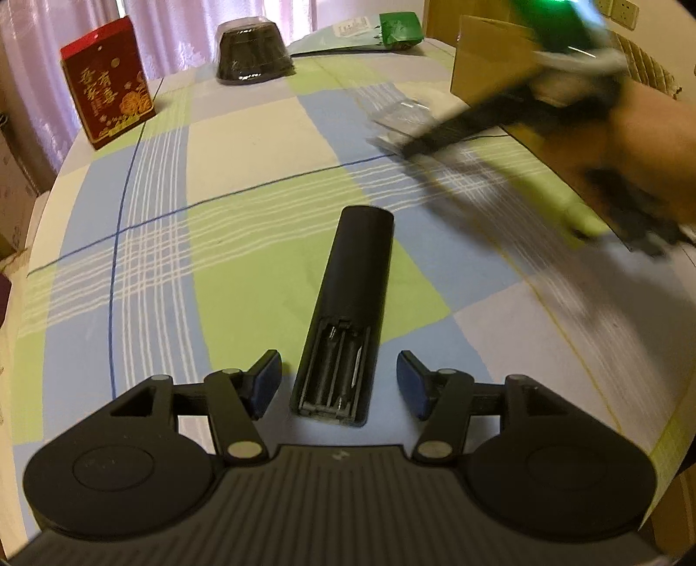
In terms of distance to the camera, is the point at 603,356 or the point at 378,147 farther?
the point at 378,147

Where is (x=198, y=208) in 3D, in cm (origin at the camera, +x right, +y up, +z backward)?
(-12.1, 5.9, -25.3)

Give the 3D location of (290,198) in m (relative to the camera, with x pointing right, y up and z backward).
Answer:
(-0.041, 0.065, -0.259)

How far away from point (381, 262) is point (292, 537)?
0.571ft

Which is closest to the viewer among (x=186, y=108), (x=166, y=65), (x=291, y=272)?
(x=291, y=272)

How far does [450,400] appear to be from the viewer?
8.2cm

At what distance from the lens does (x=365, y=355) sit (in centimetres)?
16.5

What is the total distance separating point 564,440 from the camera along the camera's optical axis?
0.174ft

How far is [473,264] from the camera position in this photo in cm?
21.8

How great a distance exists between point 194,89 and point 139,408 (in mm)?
516

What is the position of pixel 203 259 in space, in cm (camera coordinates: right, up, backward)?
(-10.0, 1.3, -22.1)

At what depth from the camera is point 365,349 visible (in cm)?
16.7

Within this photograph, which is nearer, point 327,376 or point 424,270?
point 327,376

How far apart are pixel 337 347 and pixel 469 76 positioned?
401 millimetres

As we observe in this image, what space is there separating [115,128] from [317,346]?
416 millimetres

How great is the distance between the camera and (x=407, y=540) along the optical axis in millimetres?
37

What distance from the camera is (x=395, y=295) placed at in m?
0.20

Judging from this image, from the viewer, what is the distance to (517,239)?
23.4 cm

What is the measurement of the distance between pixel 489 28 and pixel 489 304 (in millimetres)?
337

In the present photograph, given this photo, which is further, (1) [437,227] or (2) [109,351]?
(1) [437,227]

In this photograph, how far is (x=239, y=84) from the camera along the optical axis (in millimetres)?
414

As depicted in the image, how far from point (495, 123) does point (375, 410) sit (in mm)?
171

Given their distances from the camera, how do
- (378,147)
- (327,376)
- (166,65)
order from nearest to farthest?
(327,376)
(378,147)
(166,65)
